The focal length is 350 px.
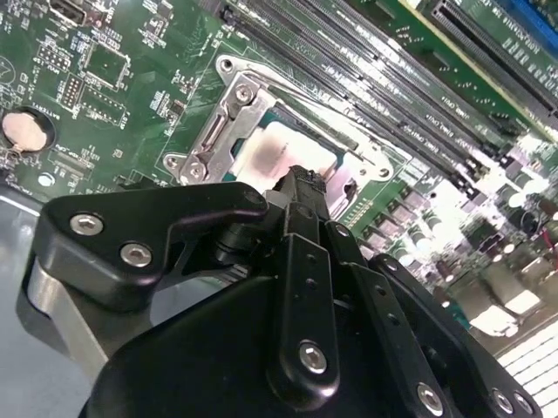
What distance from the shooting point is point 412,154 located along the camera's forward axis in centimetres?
17.4

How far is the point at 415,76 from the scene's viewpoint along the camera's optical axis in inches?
6.07

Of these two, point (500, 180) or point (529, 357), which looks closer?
point (500, 180)

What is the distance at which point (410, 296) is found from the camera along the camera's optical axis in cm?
10.5

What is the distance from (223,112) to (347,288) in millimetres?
100

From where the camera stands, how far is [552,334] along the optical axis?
182mm

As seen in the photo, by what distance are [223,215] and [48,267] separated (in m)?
0.04

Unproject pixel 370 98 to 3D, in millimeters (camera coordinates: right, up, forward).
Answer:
(43, 50, 160)

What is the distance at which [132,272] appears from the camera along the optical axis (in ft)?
0.21

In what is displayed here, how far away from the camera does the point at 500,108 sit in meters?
0.14

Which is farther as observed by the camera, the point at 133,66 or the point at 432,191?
the point at 432,191

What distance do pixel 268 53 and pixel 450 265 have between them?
163 millimetres

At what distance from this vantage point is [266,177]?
0.569 feet

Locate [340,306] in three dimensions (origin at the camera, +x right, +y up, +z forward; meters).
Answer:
(0.017, -0.027, 0.093)

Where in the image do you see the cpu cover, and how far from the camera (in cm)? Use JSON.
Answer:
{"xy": [216, 130], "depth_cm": 16.3}

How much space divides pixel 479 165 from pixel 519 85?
0.128 ft

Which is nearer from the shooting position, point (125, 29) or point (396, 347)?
point (396, 347)

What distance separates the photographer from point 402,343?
0.08 metres
